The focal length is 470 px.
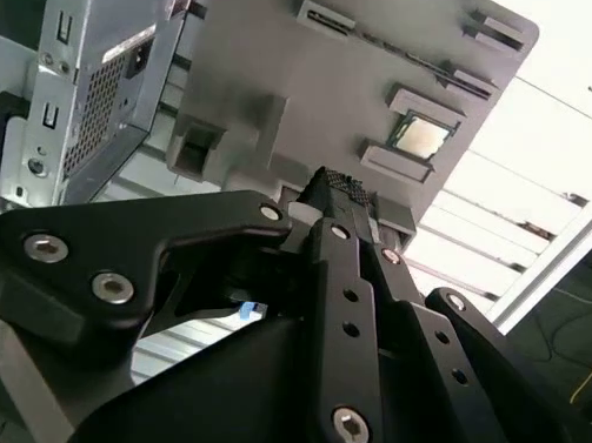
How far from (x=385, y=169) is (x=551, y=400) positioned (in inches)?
11.03

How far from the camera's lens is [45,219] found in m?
0.077

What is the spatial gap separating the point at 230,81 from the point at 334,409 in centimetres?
31.6

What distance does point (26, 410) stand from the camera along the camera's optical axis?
69 millimetres

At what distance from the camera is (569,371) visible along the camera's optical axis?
1.641 metres

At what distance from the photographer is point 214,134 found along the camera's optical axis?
1.188ft

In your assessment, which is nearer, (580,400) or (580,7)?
(580,7)

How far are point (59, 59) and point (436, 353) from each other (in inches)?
6.82

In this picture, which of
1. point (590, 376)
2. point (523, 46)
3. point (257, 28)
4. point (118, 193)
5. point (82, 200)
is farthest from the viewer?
point (590, 376)

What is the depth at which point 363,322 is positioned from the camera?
8.7cm

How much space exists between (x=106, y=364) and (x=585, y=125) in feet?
1.288

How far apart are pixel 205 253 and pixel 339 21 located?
0.819 feet

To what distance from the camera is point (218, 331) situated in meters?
0.491

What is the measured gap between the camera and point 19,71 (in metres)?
0.197

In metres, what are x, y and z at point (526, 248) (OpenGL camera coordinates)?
(0.209, -0.025, -0.418)

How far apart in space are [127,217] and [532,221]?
39.3 cm

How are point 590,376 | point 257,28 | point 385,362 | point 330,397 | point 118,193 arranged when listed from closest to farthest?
point 330,397 < point 385,362 < point 257,28 < point 118,193 < point 590,376

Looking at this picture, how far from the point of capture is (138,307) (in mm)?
71

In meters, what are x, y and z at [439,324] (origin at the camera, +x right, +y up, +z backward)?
(0.030, -0.022, -0.098)

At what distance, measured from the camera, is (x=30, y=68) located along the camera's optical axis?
19.6cm

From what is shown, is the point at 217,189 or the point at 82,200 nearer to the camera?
the point at 82,200

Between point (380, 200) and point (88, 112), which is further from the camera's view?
point (380, 200)

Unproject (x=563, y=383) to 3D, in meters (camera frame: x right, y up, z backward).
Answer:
(0.977, -0.594, -1.672)
